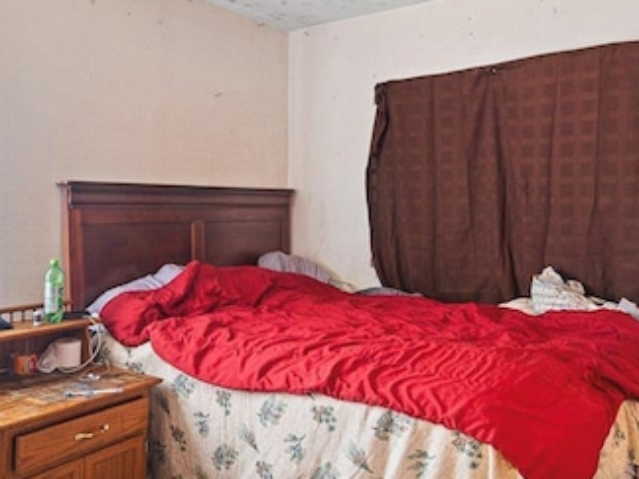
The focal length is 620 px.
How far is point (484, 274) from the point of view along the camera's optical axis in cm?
341

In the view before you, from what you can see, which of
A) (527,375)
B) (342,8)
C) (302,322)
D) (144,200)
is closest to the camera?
(527,375)

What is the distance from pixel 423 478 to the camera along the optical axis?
174 cm

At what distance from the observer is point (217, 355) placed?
222 centimetres

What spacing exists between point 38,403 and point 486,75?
2.69 meters

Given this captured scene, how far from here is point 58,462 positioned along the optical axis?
1.99 metres

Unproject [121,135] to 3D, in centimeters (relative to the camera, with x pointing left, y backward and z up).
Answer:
(101, -303, 53)

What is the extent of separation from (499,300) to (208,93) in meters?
1.99

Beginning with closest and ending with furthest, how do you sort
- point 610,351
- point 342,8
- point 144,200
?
point 610,351
point 144,200
point 342,8

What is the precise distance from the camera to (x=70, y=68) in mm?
2770

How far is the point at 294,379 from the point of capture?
6.52 ft

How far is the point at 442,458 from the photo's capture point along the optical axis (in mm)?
1697

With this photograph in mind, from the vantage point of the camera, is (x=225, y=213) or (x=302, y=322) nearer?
(x=302, y=322)

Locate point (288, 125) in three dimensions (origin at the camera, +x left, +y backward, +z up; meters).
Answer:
(0.22, -4.13, 0.78)

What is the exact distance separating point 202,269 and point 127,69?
3.66 feet

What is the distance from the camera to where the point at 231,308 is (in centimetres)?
282

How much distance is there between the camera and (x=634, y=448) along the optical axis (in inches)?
76.8

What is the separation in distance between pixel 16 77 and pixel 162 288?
3.66 ft

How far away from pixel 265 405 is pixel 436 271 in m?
1.75

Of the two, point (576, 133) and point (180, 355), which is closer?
point (180, 355)

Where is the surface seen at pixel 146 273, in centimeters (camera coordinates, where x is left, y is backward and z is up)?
(89, -310, -17)

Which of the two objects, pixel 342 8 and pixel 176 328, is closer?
pixel 176 328

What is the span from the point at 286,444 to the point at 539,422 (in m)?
0.78
